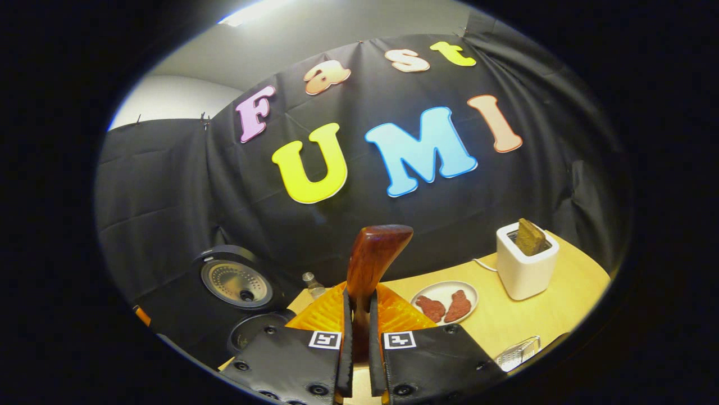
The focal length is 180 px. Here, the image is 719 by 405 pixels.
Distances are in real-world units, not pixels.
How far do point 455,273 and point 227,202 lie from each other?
3.880ft

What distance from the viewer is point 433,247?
0.659 m

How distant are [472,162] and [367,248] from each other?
2.197ft

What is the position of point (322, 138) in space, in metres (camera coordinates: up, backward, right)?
(0.319, -0.679, -0.161)

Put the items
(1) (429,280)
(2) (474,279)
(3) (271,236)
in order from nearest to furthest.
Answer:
(2) (474,279)
(1) (429,280)
(3) (271,236)

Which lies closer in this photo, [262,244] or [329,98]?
[329,98]

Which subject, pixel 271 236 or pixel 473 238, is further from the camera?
pixel 271 236

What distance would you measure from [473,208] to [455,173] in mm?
172

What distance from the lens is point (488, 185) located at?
22.24 inches

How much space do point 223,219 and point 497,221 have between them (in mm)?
1399

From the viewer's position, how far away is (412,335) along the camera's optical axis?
6.2cm

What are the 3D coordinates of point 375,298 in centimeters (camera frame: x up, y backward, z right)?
(-7.1, -10.6, 1.0)

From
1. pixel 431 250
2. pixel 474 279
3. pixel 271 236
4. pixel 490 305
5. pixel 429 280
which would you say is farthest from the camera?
pixel 271 236

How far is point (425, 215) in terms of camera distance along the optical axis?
2.126ft

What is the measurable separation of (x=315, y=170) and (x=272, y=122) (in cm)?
41.1

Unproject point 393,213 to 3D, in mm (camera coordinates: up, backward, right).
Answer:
(-30, -675, 124)

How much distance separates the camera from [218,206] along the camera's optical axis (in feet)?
2.684

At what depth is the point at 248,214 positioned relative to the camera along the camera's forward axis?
2.578ft

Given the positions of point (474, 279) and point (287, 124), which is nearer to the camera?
point (474, 279)

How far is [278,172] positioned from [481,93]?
1.027 m

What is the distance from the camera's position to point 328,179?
0.692 metres

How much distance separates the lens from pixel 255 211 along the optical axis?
0.778 meters

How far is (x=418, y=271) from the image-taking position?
2.255ft
